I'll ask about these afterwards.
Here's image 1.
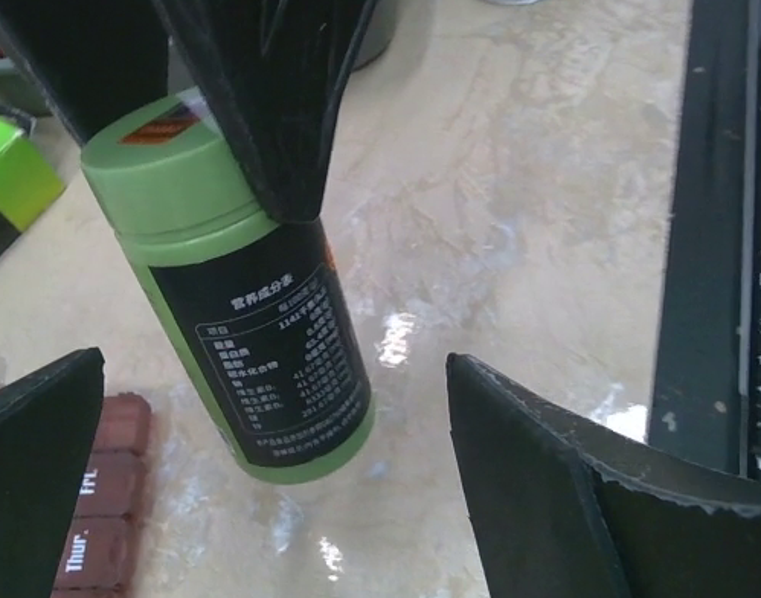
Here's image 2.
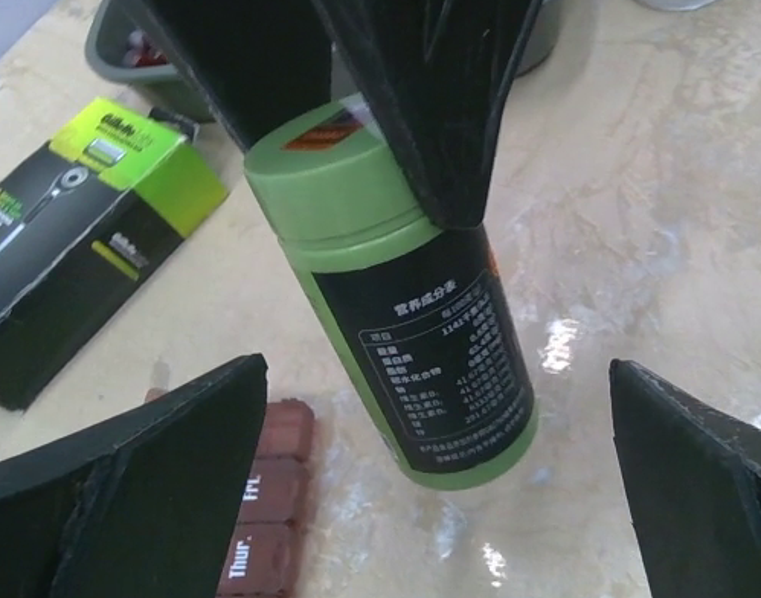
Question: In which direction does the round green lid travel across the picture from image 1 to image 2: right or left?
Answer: right

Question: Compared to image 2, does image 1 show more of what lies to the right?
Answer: yes

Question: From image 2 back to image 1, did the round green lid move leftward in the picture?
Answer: yes

